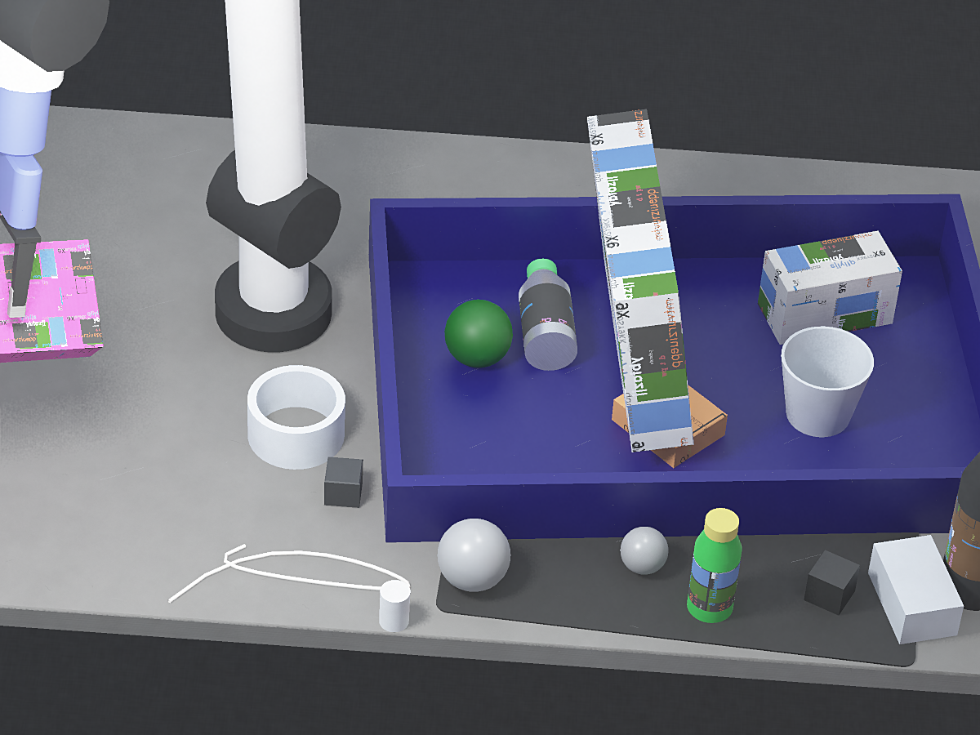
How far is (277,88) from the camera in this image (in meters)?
2.911

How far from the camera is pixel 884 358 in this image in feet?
10.344

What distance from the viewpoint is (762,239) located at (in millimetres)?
3236

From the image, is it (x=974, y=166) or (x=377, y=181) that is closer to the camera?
(x=377, y=181)

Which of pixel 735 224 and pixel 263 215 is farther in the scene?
pixel 735 224

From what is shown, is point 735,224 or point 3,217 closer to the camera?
point 3,217

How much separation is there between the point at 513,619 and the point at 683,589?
0.163 m

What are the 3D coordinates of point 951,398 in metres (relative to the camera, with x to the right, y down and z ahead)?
(0.452, 0.030, 3.117)

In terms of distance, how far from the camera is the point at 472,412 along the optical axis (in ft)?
10.075

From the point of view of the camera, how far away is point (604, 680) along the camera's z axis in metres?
3.688

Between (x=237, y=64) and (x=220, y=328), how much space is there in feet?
1.126

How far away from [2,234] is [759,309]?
0.772m

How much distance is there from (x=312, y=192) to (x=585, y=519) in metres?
0.407

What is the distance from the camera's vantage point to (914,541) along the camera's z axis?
292.2 centimetres

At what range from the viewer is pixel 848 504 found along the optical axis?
2952 mm

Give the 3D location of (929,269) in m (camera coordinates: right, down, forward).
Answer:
(0.450, -0.100, 3.252)

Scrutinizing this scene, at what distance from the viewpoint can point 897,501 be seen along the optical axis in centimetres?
295.4

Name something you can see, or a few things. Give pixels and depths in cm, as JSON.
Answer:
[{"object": "ball", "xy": [644, 550], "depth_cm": 289.9}]
